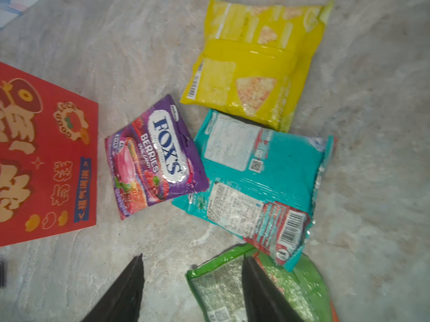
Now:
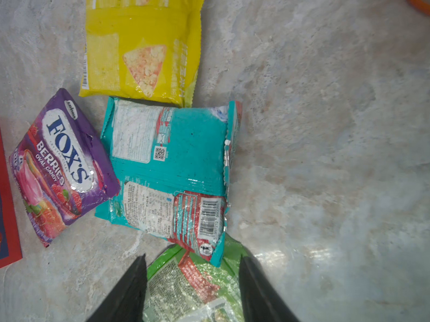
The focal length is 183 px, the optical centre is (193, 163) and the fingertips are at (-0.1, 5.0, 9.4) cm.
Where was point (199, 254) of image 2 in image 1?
[274, 257]
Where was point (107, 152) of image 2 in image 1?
[199, 154]
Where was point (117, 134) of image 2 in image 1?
[213, 141]
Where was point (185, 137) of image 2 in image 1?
[282, 157]
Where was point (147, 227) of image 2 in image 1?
[228, 224]
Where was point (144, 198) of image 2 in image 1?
[232, 199]
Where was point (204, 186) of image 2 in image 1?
[295, 201]
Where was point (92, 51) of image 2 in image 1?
[207, 71]
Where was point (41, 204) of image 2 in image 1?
[132, 183]
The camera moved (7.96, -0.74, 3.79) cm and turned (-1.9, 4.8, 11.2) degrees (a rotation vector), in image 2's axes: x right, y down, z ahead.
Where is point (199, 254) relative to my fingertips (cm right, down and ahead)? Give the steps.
Same point in image 1: (274, 257)
Lens distortion: small
Without the rotation = (274, 257) rotated by (1.9, -4.8, -11.2) degrees = (270, 231)
Shift in x = 270 - 199 = 71 px
Pixels from centre = 270 - 193 = 77 px
Depth = (focal length · move right - pixels from centre · move ahead) / shift = (183 · 7.96 - 77 · 3.79) / 71 = (1456.68 - 291.83) / 71 = 1164.85 / 71 = 16.4 cm
Right of the camera ≈ 0.6 cm
Down from the camera ≈ 7.7 cm
From the fingertips = (right, down, depth) - fingertips = (0.6, 7.7, 16.4) - (-0.1, 5.0, 9.4) = (0.7, 2.7, 7.0) cm
Would closing now pinch that exact spot? no
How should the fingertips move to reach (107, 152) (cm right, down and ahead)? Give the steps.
Same point in image 1: (199, 154)
Lens distortion: small
Without the rotation = (199, 154) rotated by (1.9, -4.8, -11.2) degrees = (181, 148)
Shift in x = 181 - 107 = 74 px
Pixels from centre = 181 - 193 = -12 px
Depth = (focal length · move right - pixels from centre · move ahead) / shift = (183 · 7.96 - (-12) · 3.79) / 74 = (1456.68 - (-45.48)) / 74 = 1502.16 / 74 = 20.3 cm
Right of the camera ≈ -9.5 cm
Down from the camera ≈ -1.1 cm
From the fingertips = (right, down, depth) - fingertips = (-9.5, -1.1, 20.3) - (-0.1, 5.0, 9.4) = (-9.4, -6.1, 10.9) cm
Would closing now pinch that exact spot? no
